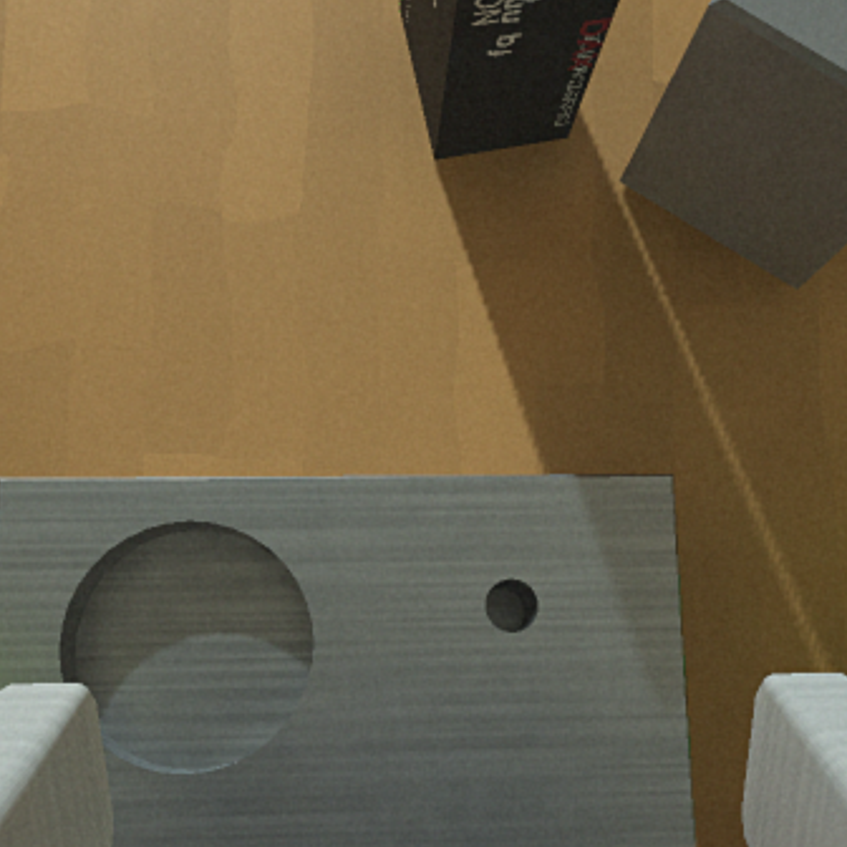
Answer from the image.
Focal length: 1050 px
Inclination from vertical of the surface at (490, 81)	0 deg
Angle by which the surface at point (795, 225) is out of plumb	0 deg
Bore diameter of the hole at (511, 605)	0.3 inches
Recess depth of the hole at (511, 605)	0.5 inches
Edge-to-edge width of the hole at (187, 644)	1.3 inches
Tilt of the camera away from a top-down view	15 deg
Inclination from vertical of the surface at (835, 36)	90 deg
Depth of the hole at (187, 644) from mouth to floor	0.3 inches
